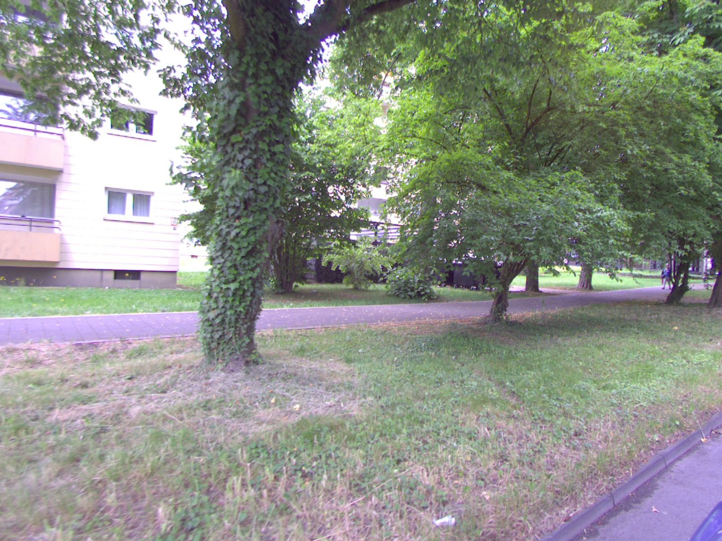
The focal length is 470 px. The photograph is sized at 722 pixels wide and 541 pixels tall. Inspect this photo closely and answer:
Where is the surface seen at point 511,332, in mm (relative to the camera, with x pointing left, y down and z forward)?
(-2763, 1090, 8634)

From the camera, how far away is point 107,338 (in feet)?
21.6

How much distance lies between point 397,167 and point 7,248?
449 inches

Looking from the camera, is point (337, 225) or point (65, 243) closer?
point (65, 243)

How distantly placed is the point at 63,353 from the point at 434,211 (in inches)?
209

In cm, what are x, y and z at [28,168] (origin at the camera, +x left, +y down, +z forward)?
(983, -290, 1388)

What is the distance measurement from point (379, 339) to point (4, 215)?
13391 millimetres

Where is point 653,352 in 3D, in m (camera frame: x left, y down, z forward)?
(-4.60, 1.24, 7.41)

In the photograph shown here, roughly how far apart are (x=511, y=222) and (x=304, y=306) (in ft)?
22.0

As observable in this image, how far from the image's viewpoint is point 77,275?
14609mm

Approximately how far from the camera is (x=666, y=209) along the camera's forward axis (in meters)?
8.58

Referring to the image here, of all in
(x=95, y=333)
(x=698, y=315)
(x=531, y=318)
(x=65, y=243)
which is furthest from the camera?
(x=65, y=243)

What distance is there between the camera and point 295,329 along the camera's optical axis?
7.94 meters

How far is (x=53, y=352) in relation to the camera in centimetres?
578

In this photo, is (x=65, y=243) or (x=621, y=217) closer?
(x=621, y=217)

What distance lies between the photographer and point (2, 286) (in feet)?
42.5

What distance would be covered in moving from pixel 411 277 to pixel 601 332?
722 cm

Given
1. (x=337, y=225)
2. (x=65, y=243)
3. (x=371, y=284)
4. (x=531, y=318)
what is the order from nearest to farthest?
(x=531, y=318) → (x=65, y=243) → (x=337, y=225) → (x=371, y=284)

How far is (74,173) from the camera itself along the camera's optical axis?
1449 centimetres

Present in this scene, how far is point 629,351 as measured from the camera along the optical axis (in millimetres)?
7350

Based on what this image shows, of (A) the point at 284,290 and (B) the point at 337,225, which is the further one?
(B) the point at 337,225

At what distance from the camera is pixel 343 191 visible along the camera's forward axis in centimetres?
1686

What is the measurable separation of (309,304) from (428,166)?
6189 millimetres
